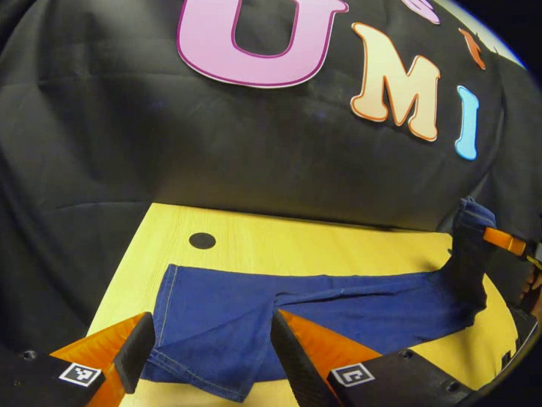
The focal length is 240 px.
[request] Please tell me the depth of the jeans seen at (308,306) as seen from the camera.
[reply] 14.4 inches
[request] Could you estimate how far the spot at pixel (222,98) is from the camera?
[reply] 17.1 inches
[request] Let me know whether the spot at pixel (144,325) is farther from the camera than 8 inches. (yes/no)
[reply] no
